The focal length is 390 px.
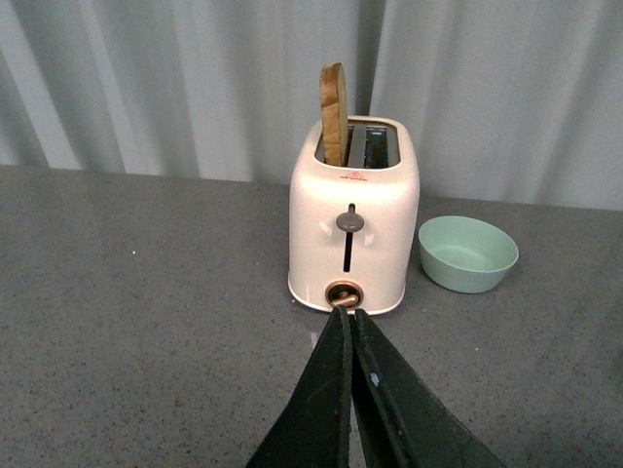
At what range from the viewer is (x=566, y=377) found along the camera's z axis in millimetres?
367

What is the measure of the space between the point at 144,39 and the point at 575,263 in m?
0.713

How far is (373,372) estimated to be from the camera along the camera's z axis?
0.074 meters

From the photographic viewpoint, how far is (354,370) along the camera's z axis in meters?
0.084

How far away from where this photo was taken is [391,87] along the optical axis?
58.7 cm

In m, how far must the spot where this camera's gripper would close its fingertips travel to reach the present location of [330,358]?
0.025

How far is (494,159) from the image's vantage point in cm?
63.1

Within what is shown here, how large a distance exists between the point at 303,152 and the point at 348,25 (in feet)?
0.860

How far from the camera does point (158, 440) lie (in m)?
0.312

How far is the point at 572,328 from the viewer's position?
1.384ft

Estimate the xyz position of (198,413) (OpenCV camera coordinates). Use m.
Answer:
(-0.097, 0.150, 0.332)

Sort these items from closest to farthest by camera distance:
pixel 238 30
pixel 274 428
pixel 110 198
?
pixel 274 428
pixel 238 30
pixel 110 198

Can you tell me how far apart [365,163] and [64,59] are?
0.567 m

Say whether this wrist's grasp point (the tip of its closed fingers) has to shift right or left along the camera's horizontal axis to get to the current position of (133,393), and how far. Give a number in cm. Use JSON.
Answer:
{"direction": "left", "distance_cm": 16.9}

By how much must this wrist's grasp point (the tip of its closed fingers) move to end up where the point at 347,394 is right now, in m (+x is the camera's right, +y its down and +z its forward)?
(-0.003, 0.006, -0.033)

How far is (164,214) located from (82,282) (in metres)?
0.179

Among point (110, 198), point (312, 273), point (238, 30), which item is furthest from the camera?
point (110, 198)

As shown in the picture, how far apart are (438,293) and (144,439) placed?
341 millimetres

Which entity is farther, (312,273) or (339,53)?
(339,53)

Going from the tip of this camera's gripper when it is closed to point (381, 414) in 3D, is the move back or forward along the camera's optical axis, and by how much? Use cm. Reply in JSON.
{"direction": "back", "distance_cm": 3.3}

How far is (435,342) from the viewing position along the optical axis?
15.90 inches

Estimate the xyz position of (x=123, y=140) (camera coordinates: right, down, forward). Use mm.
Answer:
(-336, -176, 690)

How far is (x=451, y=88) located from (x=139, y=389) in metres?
0.564

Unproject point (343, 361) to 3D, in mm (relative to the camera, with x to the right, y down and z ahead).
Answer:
(6, 24, 77)

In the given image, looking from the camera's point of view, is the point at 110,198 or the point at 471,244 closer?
the point at 471,244

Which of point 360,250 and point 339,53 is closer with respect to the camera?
point 360,250

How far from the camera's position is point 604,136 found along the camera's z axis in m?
0.581
